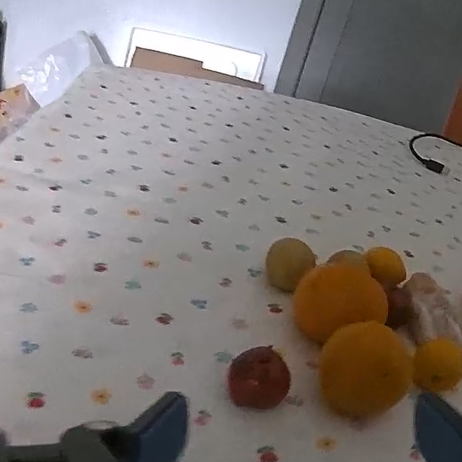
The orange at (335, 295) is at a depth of 22.6 cm.
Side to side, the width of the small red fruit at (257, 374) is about 2.5 cm.
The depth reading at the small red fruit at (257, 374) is 19.7 cm.
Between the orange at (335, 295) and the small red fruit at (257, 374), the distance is 5.2 cm.
